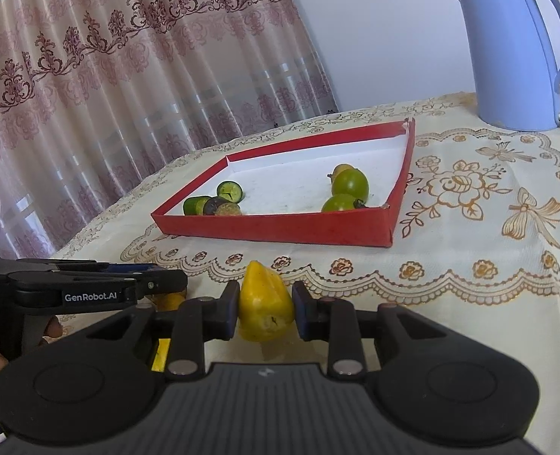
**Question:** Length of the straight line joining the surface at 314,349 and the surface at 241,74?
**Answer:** 115.0 cm

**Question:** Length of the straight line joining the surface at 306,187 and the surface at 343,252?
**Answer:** 13.5 cm

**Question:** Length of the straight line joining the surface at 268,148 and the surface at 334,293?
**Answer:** 30.4 cm

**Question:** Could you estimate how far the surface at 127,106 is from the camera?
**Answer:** 88.8 cm

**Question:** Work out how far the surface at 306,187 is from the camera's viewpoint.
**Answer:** 33.0 cm

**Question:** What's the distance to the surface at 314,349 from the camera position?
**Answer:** 15.2 cm

